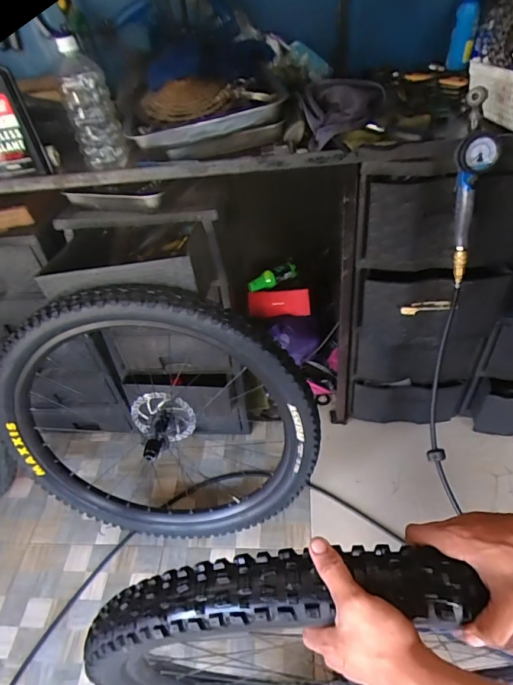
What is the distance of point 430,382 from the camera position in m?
1.177

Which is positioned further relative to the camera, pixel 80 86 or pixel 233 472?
pixel 233 472

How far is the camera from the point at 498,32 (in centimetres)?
79.1

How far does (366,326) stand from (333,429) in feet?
1.609

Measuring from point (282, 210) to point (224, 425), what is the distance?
68.8 cm

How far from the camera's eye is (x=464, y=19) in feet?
2.904

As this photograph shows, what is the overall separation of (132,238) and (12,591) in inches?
38.00

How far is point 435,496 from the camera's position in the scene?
113.1 cm

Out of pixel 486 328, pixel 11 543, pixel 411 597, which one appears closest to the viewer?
pixel 411 597

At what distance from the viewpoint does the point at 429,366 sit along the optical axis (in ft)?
3.694

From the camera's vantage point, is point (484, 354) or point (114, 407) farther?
point (114, 407)

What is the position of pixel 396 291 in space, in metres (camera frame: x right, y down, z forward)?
(0.291, -0.106, 0.889)

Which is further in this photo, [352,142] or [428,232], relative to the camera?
[428,232]

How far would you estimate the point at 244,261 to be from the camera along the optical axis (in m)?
1.415

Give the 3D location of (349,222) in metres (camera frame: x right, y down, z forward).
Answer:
(0.186, -0.241, 0.859)

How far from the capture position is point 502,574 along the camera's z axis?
1.254 feet

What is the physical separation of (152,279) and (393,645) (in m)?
0.658

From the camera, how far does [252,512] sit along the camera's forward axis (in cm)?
108.2

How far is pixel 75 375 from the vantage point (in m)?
1.240

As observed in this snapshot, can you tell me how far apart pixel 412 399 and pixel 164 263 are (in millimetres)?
826

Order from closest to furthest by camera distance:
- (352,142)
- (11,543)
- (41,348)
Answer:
(352,142) < (41,348) < (11,543)

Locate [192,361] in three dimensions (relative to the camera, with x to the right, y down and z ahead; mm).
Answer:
(-178, 52, 1187)

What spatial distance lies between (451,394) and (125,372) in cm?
92.1
